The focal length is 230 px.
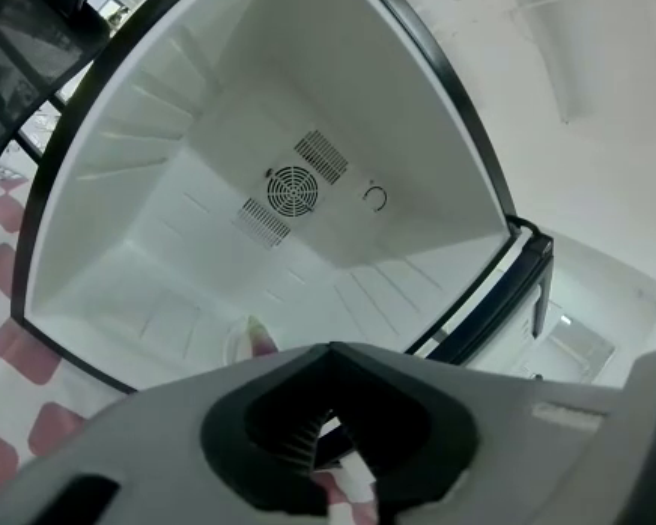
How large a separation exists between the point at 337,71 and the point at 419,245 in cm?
26.9

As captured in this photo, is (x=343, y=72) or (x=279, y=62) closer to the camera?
(x=343, y=72)

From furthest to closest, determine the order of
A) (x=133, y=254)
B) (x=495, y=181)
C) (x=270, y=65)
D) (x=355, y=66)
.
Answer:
(x=133, y=254), (x=270, y=65), (x=495, y=181), (x=355, y=66)

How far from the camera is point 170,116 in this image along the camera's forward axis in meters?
0.180

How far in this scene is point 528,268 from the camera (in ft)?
0.710

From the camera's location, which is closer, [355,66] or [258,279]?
[355,66]

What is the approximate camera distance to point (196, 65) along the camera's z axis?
0.465 ft

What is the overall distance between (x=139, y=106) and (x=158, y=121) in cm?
4.8

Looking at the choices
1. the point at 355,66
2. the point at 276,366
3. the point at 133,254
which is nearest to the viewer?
the point at 276,366

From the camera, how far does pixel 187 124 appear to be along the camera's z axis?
23.0cm

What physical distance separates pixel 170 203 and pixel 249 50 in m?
0.253

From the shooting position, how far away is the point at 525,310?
9.21 inches

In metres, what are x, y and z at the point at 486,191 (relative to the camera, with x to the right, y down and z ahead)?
(0.178, -0.075, 0.216)

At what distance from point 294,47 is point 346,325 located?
1.275ft

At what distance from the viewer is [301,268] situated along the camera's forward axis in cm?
42.7

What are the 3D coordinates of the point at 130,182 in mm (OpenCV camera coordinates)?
(-231, -88, 202)

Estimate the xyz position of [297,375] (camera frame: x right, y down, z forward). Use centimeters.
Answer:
(-1.2, 4.4, 8.4)

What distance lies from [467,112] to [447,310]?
224 millimetres

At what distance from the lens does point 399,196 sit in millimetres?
393

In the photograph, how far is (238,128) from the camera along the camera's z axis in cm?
28.9

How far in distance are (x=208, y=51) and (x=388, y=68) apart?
0.538 feet

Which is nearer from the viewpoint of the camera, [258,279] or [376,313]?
[376,313]

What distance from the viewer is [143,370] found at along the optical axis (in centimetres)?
21.2
